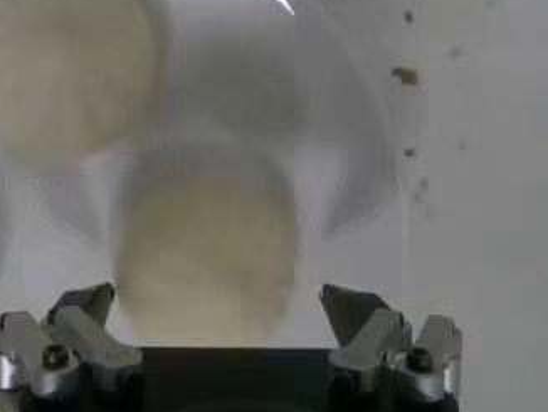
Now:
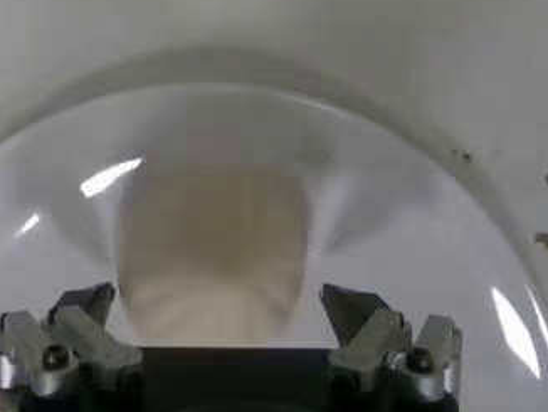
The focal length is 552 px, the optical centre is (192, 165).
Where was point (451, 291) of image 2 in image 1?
[304, 113]
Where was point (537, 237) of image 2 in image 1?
[393, 72]
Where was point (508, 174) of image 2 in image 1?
[370, 9]
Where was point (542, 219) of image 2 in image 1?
[400, 55]
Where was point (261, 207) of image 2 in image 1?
[116, 19]
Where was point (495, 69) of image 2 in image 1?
out of view
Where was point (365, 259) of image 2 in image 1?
[222, 80]
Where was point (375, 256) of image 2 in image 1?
[232, 77]
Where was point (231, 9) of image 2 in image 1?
out of view
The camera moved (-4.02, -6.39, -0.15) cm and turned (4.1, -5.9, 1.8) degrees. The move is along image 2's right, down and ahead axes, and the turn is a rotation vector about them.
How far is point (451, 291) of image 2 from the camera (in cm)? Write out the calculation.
Match in image 1: (304, 113)
Lens distortion: small
Without the rotation = (304, 113) rotated by (-4.1, 5.9, -1.8) degrees = (363, 147)
Parallax in y = 147 - 291 = -144 px
Pixels from centre = 147 - 165 = -18 px
Depth = (focal length × move down - pixels from centre × move ahead) / parallax = (552 × (-6.39) - (-18) × (-0.15)) / (-144) = (-3527.28 - 2.7) / (-144) = -3529.98 / (-144) = 24.5 cm
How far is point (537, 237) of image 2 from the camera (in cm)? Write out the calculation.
Match in image 1: (393, 72)
Lens distortion: small
Without the rotation = (393, 72) rotated by (-4.1, 5.9, -1.8) degrees = (455, 102)
Parallax in y = 102 - 237 = -135 px
Pixels from centre = 102 - 165 = -63 px
Depth = (focal length × move down - pixels from centre × move ahead) / parallax = (552 × (-6.39) - (-63) × (-0.15)) / (-135) = (-3527.28 - 9.45) / (-135) = -3536.73 / (-135) = 26.2 cm
